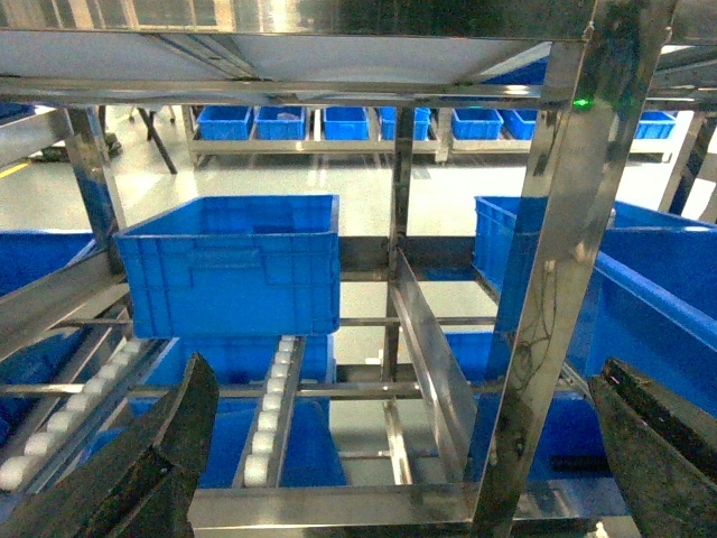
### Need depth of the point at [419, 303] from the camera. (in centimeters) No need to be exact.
77 centimeters

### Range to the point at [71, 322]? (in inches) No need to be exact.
34 inches

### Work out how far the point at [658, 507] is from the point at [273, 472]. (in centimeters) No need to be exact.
43 centimeters

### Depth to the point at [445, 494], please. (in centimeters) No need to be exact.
42 centimeters

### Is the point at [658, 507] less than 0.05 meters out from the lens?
No

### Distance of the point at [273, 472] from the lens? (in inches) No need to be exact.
18 inches

